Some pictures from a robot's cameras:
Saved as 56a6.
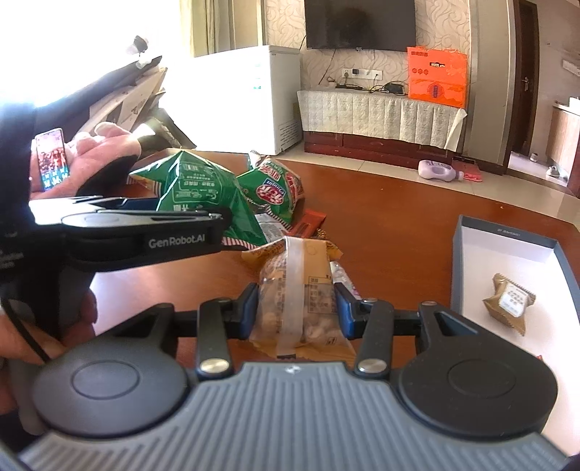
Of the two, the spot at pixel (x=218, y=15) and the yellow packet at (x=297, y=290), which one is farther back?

spot at pixel (x=218, y=15)

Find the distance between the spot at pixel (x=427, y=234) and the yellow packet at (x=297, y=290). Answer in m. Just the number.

0.30

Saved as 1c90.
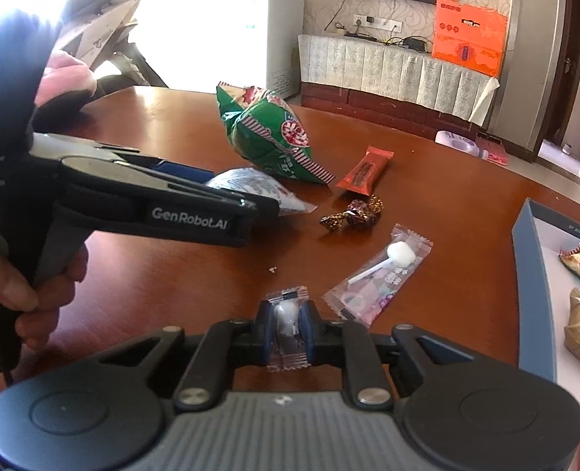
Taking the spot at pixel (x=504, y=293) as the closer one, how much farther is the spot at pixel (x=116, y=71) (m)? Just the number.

1.02

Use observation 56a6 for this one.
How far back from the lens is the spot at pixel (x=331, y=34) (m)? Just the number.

1.85

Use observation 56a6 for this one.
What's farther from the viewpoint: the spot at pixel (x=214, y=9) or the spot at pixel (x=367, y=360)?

spot at pixel (x=214, y=9)

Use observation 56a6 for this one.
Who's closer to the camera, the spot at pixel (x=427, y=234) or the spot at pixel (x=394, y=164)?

spot at pixel (x=427, y=234)

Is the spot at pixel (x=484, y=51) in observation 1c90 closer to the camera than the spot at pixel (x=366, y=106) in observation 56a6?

Yes

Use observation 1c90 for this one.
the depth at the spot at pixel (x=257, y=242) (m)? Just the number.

0.24

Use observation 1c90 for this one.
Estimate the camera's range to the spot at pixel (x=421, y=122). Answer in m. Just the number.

1.66

